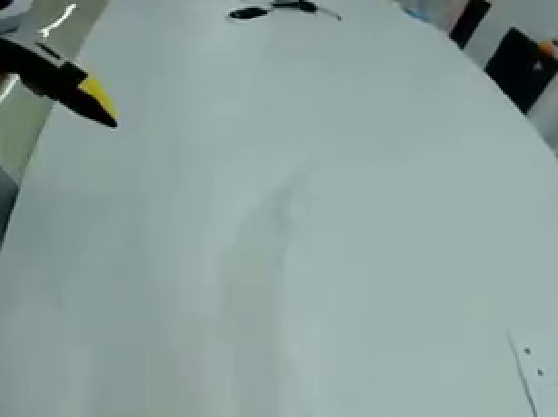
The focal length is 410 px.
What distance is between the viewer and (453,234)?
0.540 metres

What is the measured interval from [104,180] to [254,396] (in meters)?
0.278

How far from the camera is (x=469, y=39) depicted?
9.856 ft

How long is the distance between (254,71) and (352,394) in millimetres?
551

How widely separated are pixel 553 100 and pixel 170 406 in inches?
116.99

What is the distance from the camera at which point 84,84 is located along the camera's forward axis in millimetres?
296

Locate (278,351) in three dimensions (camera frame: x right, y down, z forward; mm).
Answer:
(-1, 123, 339)

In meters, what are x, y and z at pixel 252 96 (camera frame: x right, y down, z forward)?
(-0.039, -0.176, 0.624)

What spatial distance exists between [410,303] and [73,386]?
1.134 ft

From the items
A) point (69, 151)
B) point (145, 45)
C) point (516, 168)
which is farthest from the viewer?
point (516, 168)

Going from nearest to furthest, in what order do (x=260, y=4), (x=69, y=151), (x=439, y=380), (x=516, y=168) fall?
1. (x=439, y=380)
2. (x=69, y=151)
3. (x=516, y=168)
4. (x=260, y=4)

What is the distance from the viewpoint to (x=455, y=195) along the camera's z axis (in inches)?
24.14

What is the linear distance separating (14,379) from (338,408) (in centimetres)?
27.3

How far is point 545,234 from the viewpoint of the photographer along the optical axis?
0.656 metres

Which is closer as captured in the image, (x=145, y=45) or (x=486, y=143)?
(x=145, y=45)

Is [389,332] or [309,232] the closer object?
[389,332]

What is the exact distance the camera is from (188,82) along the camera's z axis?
604 mm

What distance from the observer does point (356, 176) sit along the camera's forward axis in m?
0.553

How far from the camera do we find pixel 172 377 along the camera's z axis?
29.6 centimetres

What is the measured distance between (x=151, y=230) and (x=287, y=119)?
0.294 meters

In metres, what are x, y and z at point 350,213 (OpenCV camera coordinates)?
(0.086, 0.004, 0.495)

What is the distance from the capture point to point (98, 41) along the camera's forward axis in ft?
2.126

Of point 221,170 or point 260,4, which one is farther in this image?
point 260,4
